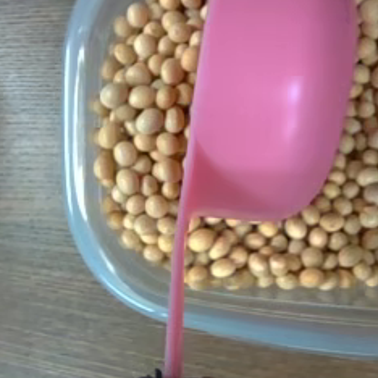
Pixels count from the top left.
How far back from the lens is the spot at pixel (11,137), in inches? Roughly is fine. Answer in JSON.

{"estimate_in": 10}

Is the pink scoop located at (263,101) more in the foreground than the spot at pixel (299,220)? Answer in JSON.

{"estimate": true}

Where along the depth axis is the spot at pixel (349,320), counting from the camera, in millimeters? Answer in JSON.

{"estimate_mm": 141}

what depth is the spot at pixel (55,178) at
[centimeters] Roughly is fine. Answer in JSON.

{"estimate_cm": 24}

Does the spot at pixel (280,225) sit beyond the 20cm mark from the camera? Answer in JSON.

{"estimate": false}

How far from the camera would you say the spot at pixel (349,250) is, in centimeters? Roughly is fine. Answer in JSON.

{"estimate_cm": 16}

